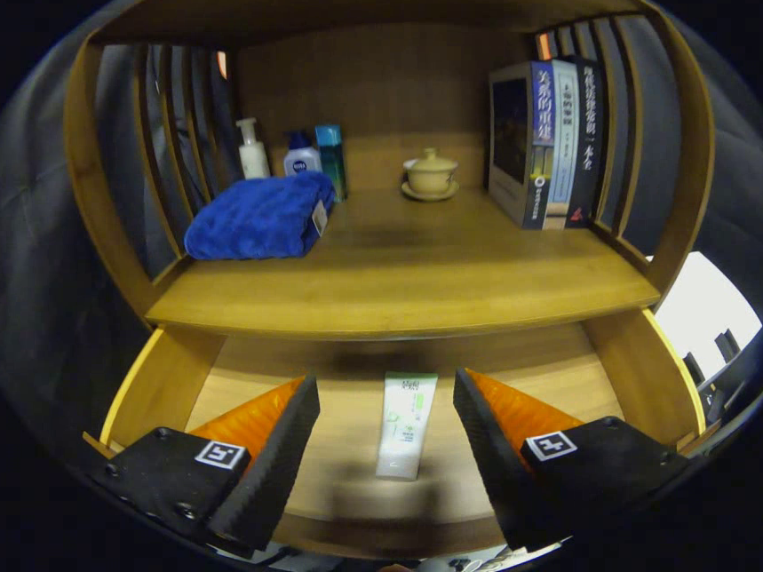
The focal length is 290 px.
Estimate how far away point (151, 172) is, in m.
0.243
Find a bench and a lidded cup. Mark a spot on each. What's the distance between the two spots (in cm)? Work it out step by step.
Bench: at (402, 288), depth ≈ 26.9 cm
Lidded cup: at (430, 173), depth ≈ 41.6 cm
Gap across the image ≈ 19.0 cm
Depth gap = 41.6 - 26.9 = 14.7 cm
Total distance = sqrt(gap across the image^2 + depth gap^2) = sqrt(19.0^2 + 14.7^2) = 24.0 cm
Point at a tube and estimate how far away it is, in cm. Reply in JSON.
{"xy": [407, 424], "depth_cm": 24.9}
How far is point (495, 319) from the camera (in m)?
0.223
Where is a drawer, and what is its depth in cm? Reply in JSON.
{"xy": [162, 381], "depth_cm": 23.1}
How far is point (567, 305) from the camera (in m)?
0.224
